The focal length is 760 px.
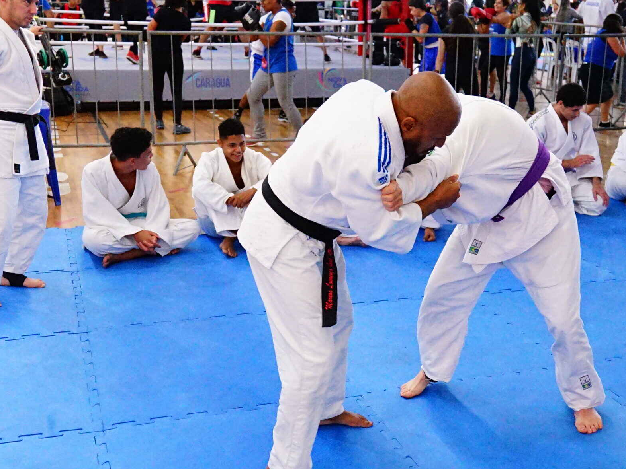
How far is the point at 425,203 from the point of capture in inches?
84.5

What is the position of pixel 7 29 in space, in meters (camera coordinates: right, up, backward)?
(-1.42, 0.95, -3.61)

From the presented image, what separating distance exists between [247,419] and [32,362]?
1052 millimetres

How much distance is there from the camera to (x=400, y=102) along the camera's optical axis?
205 cm

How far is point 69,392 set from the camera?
3.11 meters

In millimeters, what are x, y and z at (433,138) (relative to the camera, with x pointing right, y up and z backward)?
(327, 261, -2052)

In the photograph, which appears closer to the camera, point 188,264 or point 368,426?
point 368,426

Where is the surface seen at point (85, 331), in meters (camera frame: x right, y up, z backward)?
(-1.07, -0.46, -3.66)

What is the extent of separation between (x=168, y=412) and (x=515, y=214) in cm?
151

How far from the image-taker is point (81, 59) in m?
10.2

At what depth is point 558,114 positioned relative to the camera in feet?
16.7

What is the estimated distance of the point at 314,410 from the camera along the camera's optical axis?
2.36 m

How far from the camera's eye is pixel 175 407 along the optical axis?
3.00 m

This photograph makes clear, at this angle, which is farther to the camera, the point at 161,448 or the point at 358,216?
the point at 161,448

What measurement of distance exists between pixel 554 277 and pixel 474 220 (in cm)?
42

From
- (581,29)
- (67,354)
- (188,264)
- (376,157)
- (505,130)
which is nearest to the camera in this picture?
(376,157)

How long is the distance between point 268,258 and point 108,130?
6.50 metres

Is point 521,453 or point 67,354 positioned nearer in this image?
point 521,453

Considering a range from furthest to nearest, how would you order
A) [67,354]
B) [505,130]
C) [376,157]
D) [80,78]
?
[80,78], [67,354], [505,130], [376,157]

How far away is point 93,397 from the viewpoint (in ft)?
10.1

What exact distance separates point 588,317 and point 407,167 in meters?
2.09

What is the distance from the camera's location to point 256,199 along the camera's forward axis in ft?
8.01

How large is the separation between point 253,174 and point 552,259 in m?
2.62
